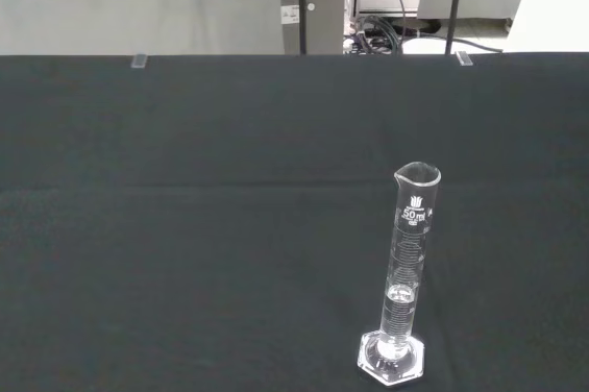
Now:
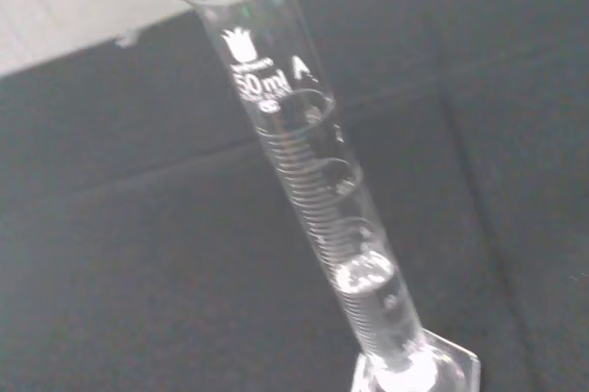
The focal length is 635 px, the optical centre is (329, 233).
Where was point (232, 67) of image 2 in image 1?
[407, 207]
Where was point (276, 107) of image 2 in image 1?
[415, 224]
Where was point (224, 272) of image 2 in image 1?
[264, 268]
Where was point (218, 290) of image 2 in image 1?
[262, 279]
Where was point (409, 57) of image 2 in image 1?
[378, 152]
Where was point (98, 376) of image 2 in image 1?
[185, 317]
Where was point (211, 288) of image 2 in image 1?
[257, 276]
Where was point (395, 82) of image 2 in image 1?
[370, 168]
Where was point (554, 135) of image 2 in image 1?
[465, 233]
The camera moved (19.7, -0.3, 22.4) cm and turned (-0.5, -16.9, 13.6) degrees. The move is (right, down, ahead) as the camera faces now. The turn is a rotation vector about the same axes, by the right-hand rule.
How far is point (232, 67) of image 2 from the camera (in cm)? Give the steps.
In image 1: (407, 207)
Lens distortion: small
Corrected for the turn = (407, 207) rotated by (0.5, 16.9, -13.6) degrees = (598, 156)
Parallax in x = 598 - 232 = 366 px
Pixels from centre = 598 - 329 = 269 px
Depth = (focal length · move right - pixels from centre · move ahead) / parallax = (635 · 19.7 - 269 · 22.4) / 366 = (12509.5 - 6025.6) / 366 = 6483.9 / 366 = 17.7 cm
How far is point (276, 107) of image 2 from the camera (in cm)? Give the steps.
In image 1: (415, 224)
Lens distortion: small
Corrected for the turn = (415, 224) rotated by (0.5, 16.9, -13.6) degrees = (612, 172)
Parallax in x = 612 - 276 = 336 px
Pixels from centre = 612 - 329 = 283 px
Depth = (focal length · move right - pixels from centre · move ahead) / parallax = (635 · 19.7 - 283 · 22.4) / 336 = (12509.5 - 6339.2) / 336 = 6170.3 / 336 = 18.4 cm
